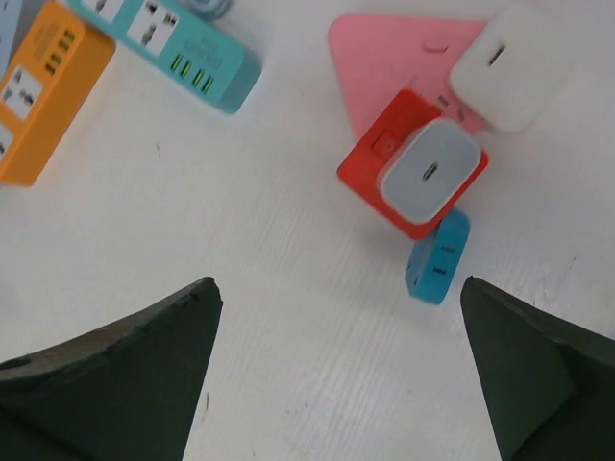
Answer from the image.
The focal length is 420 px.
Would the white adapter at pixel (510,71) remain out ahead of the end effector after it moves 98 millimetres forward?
yes
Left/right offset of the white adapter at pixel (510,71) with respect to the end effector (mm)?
right: 98
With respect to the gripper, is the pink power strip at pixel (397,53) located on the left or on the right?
right
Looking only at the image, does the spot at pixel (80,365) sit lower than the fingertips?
yes
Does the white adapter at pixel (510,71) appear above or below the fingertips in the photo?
above
